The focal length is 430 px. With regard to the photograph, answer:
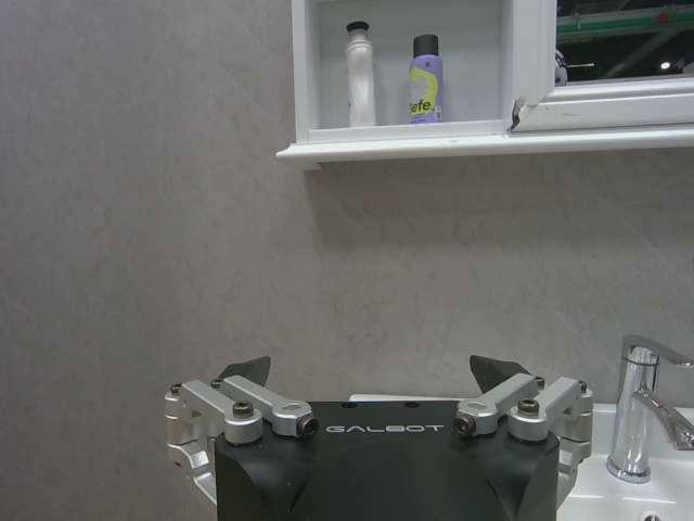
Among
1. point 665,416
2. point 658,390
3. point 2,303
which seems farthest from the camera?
point 2,303

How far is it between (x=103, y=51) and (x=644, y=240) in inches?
33.81

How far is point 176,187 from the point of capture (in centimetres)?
67.5

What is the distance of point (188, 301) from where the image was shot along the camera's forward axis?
698 mm

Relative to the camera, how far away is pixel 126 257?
70.2 cm

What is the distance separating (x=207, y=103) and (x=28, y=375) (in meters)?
0.579

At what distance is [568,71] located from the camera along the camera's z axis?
557 millimetres

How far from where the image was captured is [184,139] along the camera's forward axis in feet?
2.173

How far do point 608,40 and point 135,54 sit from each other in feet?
2.224

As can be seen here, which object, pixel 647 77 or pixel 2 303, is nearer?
pixel 647 77

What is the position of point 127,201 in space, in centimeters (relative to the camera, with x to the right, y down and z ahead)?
(-36.0, -10.8, 68.9)

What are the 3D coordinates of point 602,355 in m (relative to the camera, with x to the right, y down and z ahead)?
(0.376, 0.130, 0.628)

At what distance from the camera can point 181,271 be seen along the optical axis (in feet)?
2.272

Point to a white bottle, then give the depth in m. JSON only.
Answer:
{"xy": [359, 75], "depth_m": 0.554}

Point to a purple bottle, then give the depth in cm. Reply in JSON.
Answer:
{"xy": [424, 77], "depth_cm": 53.4}

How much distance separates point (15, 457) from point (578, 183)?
1070 millimetres

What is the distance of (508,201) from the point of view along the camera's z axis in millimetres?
613

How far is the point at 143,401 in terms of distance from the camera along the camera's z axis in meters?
0.735

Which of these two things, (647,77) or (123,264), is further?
(123,264)
